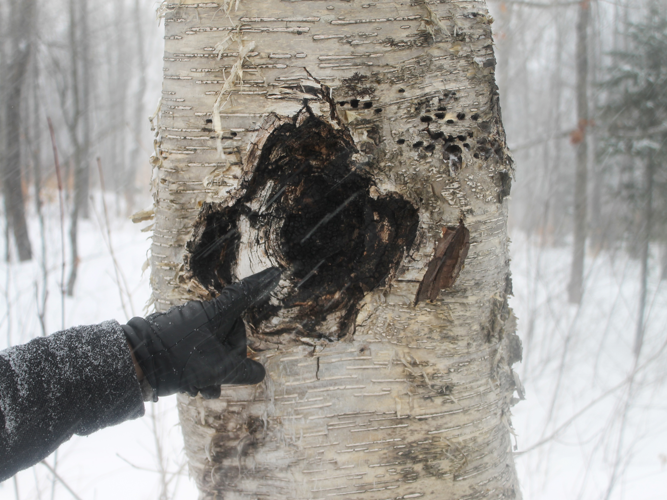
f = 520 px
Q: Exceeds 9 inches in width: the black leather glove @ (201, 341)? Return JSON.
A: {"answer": false}
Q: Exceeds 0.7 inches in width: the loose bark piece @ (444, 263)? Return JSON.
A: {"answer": true}
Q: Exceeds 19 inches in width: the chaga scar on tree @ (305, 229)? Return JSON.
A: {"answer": false}
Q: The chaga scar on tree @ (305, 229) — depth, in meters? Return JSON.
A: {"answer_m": 0.587}
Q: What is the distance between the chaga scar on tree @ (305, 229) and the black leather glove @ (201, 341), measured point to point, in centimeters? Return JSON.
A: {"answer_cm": 16.7}
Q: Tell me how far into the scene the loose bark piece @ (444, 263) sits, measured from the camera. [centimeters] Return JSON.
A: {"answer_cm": 52.3}
